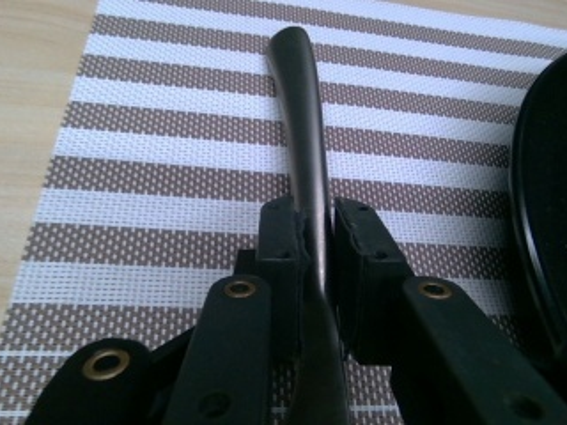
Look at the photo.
distance from camera to the surface at x=530, y=243 (centimeters)? -> The camera sees the surface at x=530, y=243 at a depth of 9.7 cm.
Give the depth of the surface at x=403, y=147 relative to the camera. Use centimeters. -> The distance between the lens and the surface at x=403, y=147 is 14.3 cm.
Is the surface at x=101, y=261 at less than 4 cm from the camera? (Y/N) -> N
i need the depth for the surface at x=523, y=316
Use centimeters. -> The range from the camera to the surface at x=523, y=316 is 11.8 cm.
depth of the surface at x=126, y=278
Use centimeters. -> Seen from the camera, the surface at x=126, y=278 lies at a depth of 10.4 cm.
